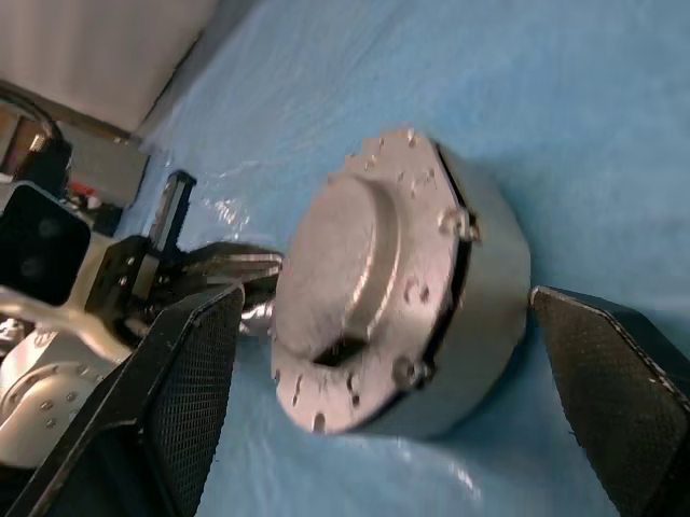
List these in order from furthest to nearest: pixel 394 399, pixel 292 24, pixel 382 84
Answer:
1. pixel 292 24
2. pixel 382 84
3. pixel 394 399

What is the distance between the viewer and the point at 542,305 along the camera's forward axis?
94mm

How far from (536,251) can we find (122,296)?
0.555 feet

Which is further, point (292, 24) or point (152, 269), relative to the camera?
point (292, 24)

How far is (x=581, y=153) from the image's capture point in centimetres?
12.2

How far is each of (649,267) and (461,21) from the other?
0.439 feet

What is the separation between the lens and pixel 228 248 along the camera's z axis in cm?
17.8

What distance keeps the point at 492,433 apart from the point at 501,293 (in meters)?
0.046

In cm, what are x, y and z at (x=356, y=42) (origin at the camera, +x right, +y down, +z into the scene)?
(0.9, -13.1, 25.3)

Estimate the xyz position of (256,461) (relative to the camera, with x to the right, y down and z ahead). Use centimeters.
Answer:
(-4.3, 10.0, 21.1)

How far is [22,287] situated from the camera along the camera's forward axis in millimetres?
166

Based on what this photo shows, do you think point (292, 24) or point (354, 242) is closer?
point (354, 242)

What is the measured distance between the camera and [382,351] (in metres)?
0.102

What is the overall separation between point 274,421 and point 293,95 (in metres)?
0.224

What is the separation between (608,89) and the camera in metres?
0.121

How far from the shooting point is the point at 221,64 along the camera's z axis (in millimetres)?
531

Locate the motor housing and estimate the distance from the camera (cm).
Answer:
(474, 280), 9.1 cm

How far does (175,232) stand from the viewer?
0.216 meters
